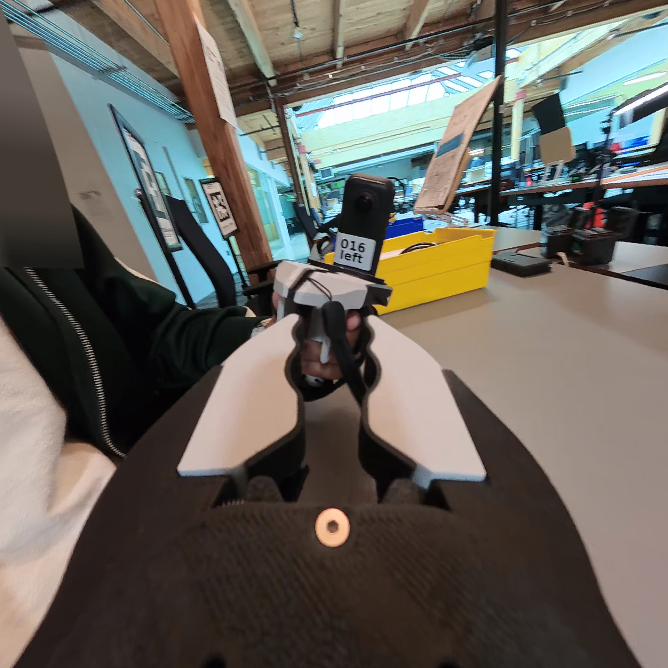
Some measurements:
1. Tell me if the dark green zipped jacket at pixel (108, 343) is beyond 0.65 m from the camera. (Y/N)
N
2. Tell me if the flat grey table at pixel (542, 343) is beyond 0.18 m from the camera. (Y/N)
Y
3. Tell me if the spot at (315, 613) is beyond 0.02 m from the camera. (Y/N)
Y
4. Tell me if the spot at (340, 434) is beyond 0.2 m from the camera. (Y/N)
Y
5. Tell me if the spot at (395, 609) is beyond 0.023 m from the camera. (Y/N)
Y
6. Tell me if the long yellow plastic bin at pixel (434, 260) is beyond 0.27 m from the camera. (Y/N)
Y
